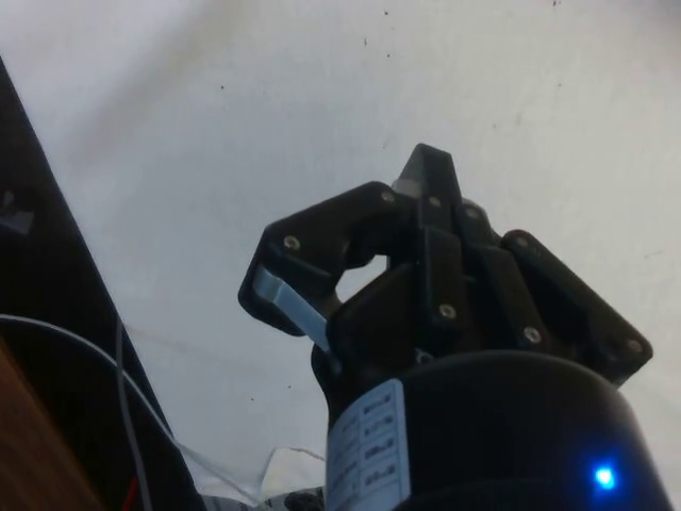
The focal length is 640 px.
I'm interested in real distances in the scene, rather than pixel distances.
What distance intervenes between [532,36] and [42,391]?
841 mm

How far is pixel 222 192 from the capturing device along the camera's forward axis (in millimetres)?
562

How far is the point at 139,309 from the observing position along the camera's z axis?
0.682 metres

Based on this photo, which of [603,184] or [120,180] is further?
[120,180]

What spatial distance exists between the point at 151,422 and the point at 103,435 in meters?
0.302

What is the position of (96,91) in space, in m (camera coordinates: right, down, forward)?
(-0.191, -0.137, 0.507)

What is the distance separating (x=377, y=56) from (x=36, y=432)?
0.751 metres

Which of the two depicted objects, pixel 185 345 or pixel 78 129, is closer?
pixel 78 129

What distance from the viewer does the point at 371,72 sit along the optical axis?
0.470 metres

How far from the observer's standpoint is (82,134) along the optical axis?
1.765 ft

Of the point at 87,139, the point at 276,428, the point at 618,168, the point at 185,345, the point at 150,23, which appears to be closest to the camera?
the point at 150,23

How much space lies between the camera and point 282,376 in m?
0.732

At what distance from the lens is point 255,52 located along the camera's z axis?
470 mm

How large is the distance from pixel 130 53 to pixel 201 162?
3.94 inches

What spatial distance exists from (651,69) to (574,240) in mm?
156

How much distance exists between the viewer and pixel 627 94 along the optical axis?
461 mm

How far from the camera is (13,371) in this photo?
0.834 meters

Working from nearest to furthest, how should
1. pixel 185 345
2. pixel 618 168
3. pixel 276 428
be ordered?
pixel 618 168 < pixel 185 345 < pixel 276 428

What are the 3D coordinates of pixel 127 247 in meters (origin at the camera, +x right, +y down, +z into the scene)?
(-0.206, -0.019, 0.622)

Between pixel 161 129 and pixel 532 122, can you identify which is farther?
pixel 161 129

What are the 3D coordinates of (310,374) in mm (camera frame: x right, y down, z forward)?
(-36, 120, 723)

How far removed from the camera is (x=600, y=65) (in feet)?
1.471

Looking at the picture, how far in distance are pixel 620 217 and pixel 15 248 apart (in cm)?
98.9
